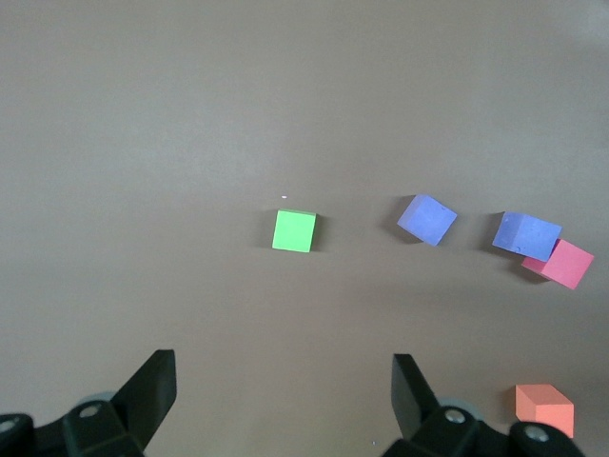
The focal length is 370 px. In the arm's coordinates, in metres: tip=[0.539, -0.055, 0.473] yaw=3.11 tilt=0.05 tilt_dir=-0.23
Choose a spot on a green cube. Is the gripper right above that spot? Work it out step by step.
Green cube: at (295, 226)
Where the gripper would land: (314, 246)
Gap right in the picture ≈ -0.027 m
Gap up in the picture ≈ 0.040 m
Picture right, in the arm's axes = (cos(yaw), sin(yaw)) = (cos(3.11), sin(3.11)) = (-1.000, 0.032)
Picture up, in the arm's axes = (-sin(yaw), cos(yaw)) = (-0.032, -1.000)
Move = gap right * picture right + gap up * picture up = -0.027 * (-1.000, 0.032) + 0.040 * (-0.032, -1.000) = (0.026, -0.041) m
Target = tip + move = (0.539, -0.055) + (0.026, -0.041) = (0.565, -0.096) m
Distance to move = sqrt(0.026^2 + (-0.041)^2) = 0.049 m
Lined up (within 0.02 m)? 0.049 >= 0.02, so no
